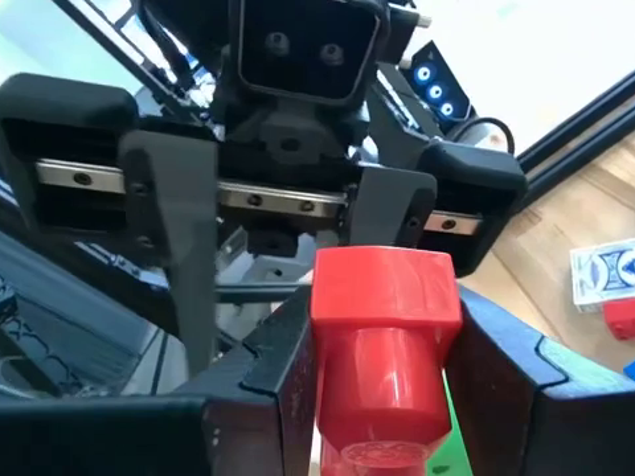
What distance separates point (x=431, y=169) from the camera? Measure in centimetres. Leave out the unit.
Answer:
16.3
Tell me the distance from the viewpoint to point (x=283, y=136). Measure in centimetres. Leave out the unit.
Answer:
15.9
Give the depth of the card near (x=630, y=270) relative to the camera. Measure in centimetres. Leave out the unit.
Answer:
38.4
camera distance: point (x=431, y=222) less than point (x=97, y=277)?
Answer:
yes
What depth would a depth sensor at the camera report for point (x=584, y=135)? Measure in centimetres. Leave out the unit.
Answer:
54.3
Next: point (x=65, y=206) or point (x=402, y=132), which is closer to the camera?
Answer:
point (x=65, y=206)
